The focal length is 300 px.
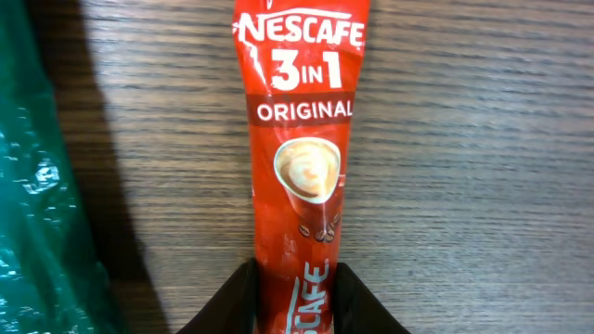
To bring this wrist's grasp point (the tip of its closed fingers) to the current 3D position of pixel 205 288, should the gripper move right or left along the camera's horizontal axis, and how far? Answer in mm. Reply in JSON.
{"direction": "left", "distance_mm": 29}

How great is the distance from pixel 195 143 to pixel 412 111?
6.3cm

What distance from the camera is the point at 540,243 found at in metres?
0.105

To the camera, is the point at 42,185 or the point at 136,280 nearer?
the point at 42,185

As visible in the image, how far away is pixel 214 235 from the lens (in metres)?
0.093

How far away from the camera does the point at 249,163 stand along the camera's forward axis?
87 mm

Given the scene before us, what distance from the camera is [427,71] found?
84mm

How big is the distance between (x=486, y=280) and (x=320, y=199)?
7.8 centimetres

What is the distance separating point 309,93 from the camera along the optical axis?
0.070 m

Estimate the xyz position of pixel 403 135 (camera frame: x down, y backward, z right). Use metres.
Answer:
(-0.009, -0.089, 0.032)

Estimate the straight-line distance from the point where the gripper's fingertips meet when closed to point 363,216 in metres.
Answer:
0.029

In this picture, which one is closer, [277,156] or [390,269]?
[277,156]

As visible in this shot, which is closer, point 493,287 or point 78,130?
point 78,130

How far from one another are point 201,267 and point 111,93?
0.057 metres

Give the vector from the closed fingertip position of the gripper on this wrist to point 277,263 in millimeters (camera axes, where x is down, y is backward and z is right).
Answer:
(-9, 14, -4)

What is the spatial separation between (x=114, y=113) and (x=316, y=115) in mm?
54

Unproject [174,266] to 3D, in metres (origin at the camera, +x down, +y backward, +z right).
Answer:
(0.032, -0.095, -0.038)

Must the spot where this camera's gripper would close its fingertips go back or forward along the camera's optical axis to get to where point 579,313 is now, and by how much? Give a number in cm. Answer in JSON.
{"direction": "forward", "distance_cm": 2.1}

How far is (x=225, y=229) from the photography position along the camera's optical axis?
93 millimetres

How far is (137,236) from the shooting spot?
0.091 m

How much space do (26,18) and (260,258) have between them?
8.1 cm

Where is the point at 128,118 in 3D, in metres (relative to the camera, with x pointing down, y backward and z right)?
(-0.013, -0.080, -0.045)

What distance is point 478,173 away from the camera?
95 millimetres

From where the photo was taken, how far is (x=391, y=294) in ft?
0.346
